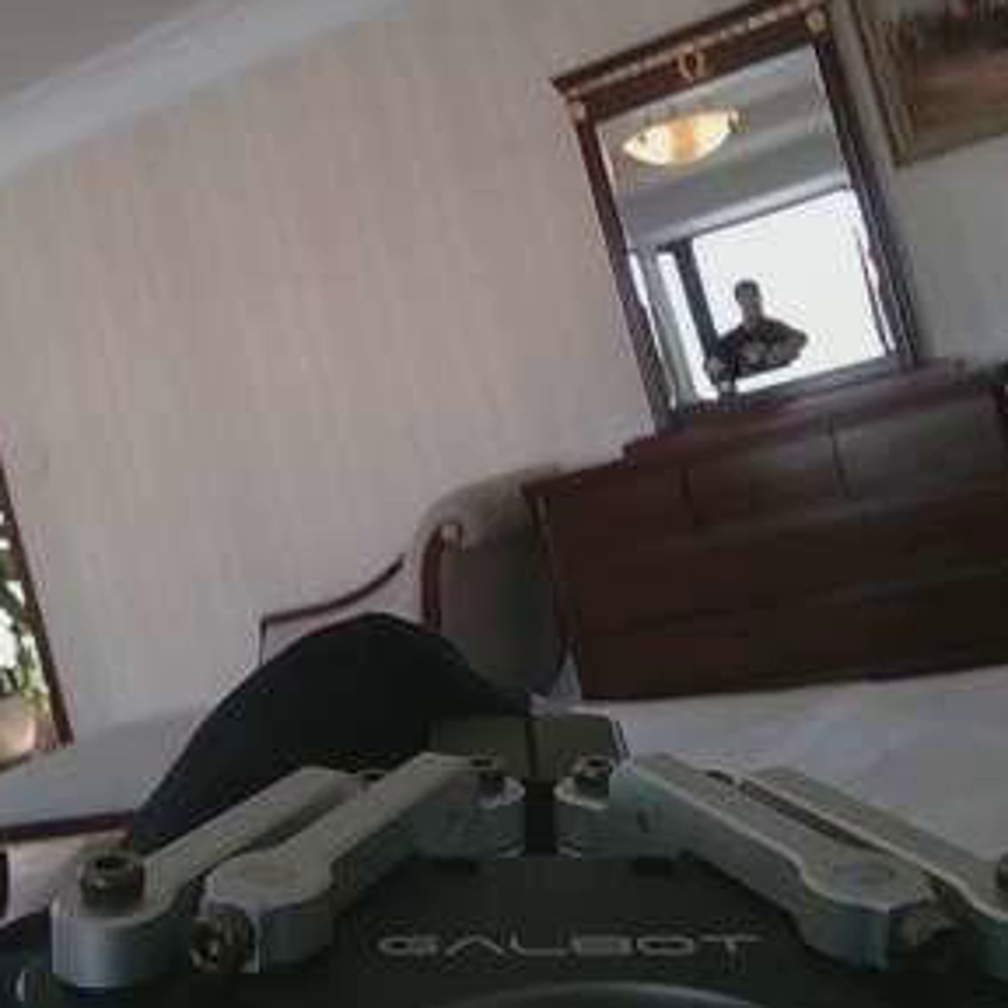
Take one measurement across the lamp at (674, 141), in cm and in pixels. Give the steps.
Real size: about 27.6 cm
Opposite edges: (628, 153), (734, 127)
Apparent size = sqrt((734 - 628)^2 + (153 - 127)^2) = 109 px
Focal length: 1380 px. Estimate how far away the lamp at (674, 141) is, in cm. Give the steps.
Distance from the camera = focal length * real size / apparent size = 1380 * 27.6 / 109 = 349.4 cm
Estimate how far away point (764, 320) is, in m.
3.482
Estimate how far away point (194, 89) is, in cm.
420.3
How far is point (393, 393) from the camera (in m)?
4.003
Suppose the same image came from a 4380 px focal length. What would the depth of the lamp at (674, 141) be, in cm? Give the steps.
Distance from the camera = focal length * real size / apparent size = 4380 * 27.6 / 109 = 1109.1 cm
